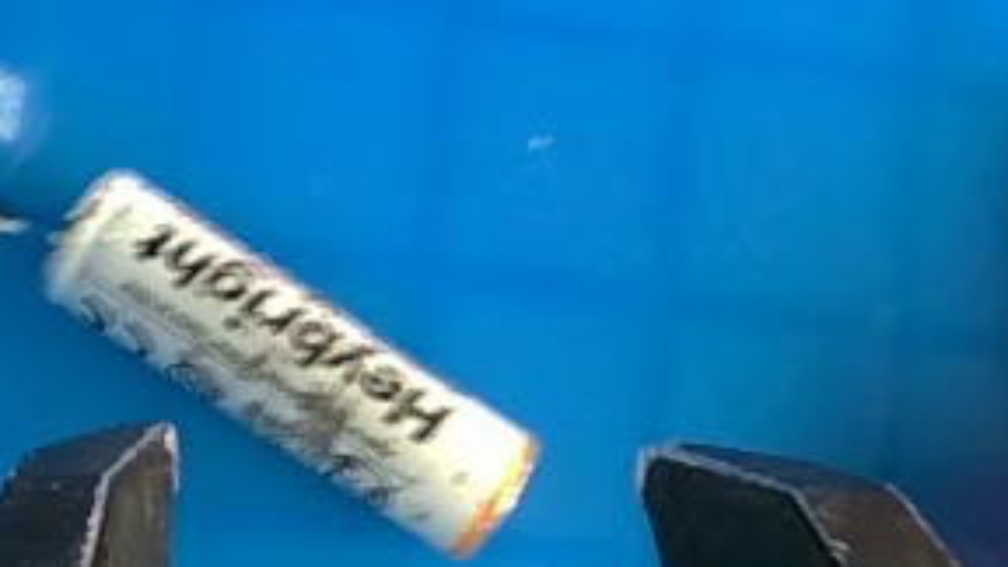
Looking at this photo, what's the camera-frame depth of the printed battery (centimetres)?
The printed battery sits about 13.5 centimetres away.
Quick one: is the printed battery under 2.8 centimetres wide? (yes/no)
yes
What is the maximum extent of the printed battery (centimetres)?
About 5.2 centimetres.
